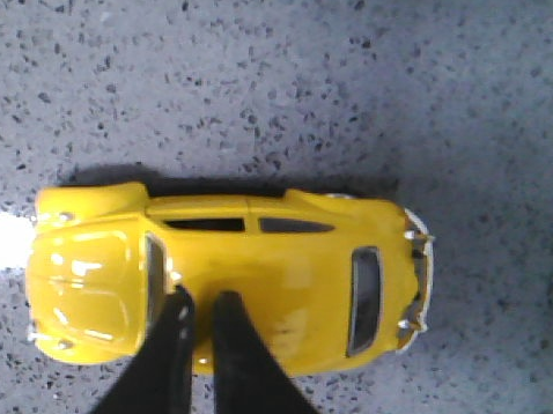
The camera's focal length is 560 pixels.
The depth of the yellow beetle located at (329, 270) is thirteen centimetres.
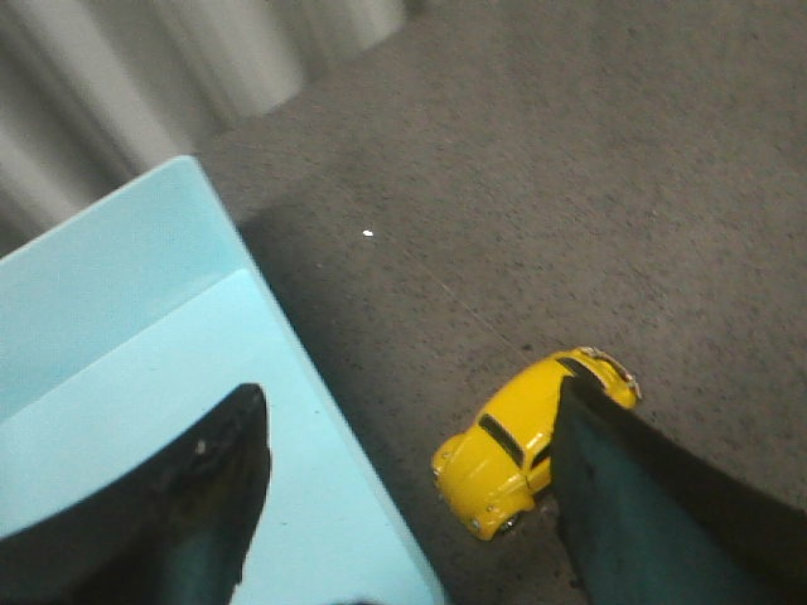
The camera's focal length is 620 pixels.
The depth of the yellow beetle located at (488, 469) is twenty-eight centimetres.
